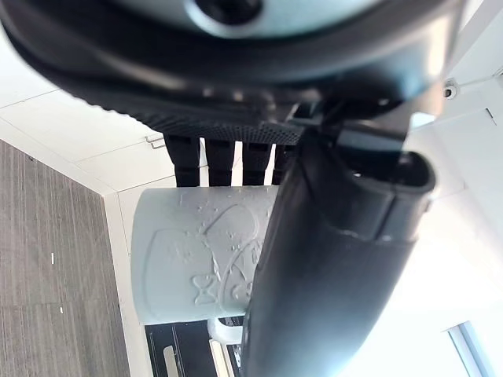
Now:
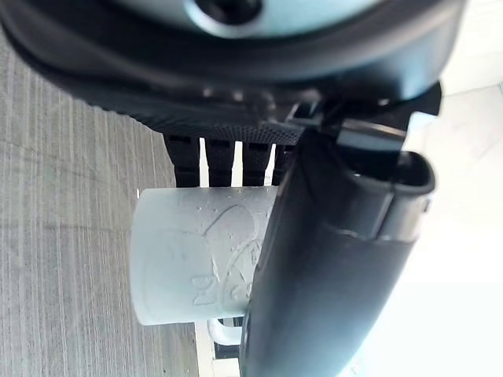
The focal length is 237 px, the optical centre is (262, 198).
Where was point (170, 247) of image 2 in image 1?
moved
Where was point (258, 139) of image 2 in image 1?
on the gripper
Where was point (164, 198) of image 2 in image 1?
moved
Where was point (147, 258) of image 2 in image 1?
moved
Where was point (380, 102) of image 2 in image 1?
on the gripper
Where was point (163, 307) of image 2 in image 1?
moved
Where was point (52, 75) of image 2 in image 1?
on the gripper
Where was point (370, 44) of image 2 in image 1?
on the gripper
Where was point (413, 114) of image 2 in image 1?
on the gripper
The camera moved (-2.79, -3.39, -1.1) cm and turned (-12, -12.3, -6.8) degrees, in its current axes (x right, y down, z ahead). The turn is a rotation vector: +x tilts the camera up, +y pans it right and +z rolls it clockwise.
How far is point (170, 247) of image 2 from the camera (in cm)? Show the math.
In image 1: it moved, so can't triangulate
Estimated depth ~ 9.5 cm
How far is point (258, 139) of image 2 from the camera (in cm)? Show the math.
In image 1: it moves with the camera, so can't triangulate
Estimated depth ~ 9.0 cm
